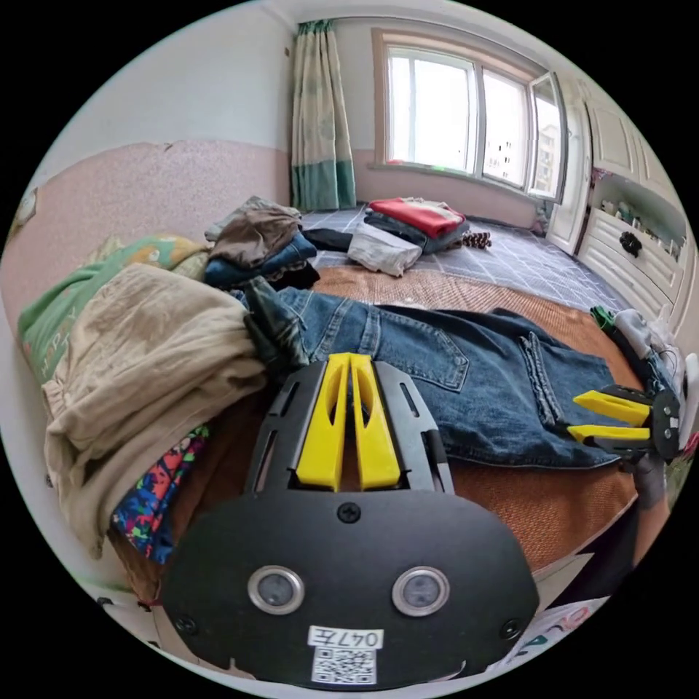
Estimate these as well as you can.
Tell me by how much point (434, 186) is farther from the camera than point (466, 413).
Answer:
75.6 inches
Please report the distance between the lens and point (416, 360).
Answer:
16.4 inches
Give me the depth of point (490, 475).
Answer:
10.9 inches
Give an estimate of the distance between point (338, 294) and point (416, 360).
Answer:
16.0 inches
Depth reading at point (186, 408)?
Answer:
7.9 inches
